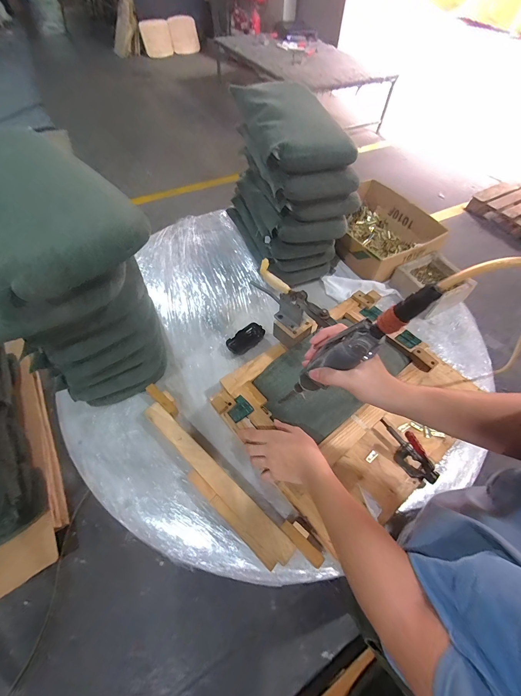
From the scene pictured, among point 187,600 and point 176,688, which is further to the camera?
point 187,600

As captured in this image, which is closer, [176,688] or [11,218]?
[11,218]

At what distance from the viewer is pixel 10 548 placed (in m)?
1.081

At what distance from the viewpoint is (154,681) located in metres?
1.025

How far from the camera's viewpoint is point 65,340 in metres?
0.475

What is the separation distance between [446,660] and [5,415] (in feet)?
4.809

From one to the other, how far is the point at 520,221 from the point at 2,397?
3167mm

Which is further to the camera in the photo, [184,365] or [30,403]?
[30,403]

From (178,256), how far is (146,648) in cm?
141.9

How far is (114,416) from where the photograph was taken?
677 millimetres

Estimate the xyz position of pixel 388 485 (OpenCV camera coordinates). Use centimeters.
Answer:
(25.8, 27.7, 59.8)

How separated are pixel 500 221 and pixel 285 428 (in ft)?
8.364

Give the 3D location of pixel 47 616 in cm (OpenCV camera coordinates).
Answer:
(-76.9, 96.8, 106.7)

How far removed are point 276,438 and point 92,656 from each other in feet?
4.002

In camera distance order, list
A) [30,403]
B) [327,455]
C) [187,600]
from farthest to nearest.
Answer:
[30,403] → [187,600] → [327,455]

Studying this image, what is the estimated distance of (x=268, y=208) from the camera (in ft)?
2.566

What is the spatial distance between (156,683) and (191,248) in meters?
1.505

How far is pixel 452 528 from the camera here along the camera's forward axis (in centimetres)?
31.4

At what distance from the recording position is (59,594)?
1099 mm

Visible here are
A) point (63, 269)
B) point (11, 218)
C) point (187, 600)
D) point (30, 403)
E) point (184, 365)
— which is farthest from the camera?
point (30, 403)

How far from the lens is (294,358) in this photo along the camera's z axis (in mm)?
688

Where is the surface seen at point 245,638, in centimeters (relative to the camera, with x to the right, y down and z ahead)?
(-5.7, 110.9, 112.9)

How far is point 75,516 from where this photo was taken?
1230 millimetres
